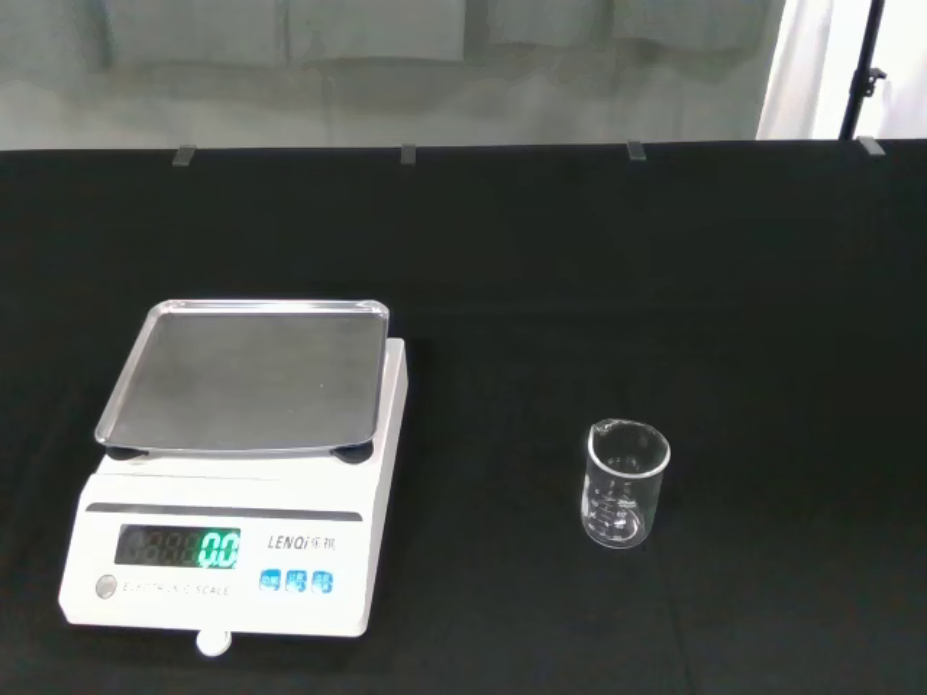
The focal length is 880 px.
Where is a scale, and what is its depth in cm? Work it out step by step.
Location: (246, 462)
Edge pixels: (107, 447), (388, 495)
Size in the image = sqrt((388 - 107)^2 + (495 - 447)^2) = 285 px
True size: about 18.7 cm
Distance from the camera = focal length * true size / size in the image = 880 * 18.7 / 285 = 57.7 cm
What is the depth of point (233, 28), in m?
1.012
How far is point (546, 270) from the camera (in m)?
0.860
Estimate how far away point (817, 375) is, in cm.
74.1
